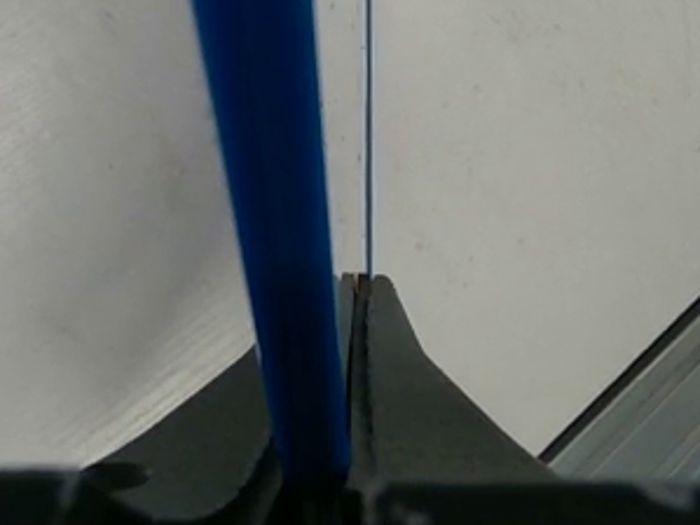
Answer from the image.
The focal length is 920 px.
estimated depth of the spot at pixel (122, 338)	33.4 centimetres
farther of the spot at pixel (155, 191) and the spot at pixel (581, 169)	the spot at pixel (581, 169)
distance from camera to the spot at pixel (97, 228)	33.0 centimetres
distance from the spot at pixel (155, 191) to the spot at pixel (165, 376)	6.7 centimetres
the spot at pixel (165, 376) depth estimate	34.1 centimetres
